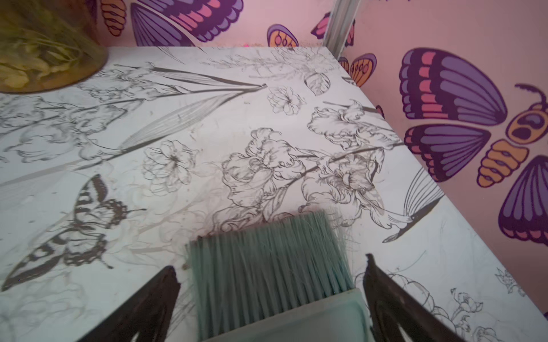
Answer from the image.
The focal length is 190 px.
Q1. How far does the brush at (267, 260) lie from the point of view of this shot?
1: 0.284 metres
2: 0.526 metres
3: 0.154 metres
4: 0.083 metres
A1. 3

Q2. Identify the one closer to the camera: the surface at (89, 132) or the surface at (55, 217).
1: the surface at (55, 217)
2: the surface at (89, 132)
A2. 1

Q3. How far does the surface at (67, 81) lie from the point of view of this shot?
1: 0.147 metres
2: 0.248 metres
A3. 2

